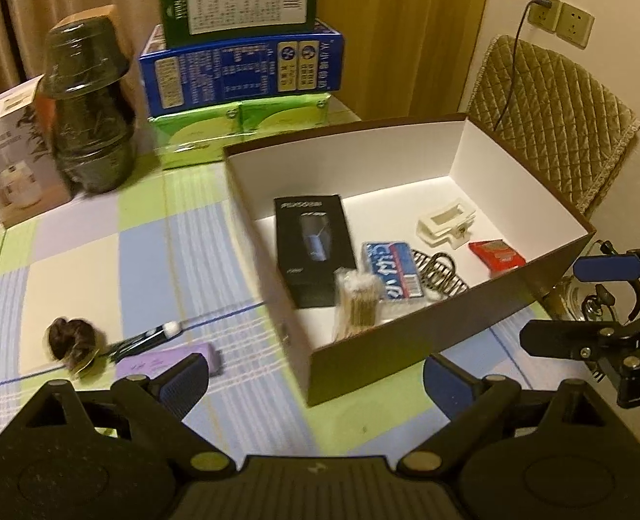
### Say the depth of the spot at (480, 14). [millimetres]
That's 733 millimetres.

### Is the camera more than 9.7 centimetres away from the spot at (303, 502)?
no

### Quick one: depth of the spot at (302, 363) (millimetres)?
Estimated at 256 millimetres.

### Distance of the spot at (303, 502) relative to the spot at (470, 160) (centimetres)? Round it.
Around 52 centimetres, point to point.

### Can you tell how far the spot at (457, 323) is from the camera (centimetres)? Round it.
Estimated at 30 centimetres.

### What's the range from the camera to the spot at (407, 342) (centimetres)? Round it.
Looks like 28 centimetres.

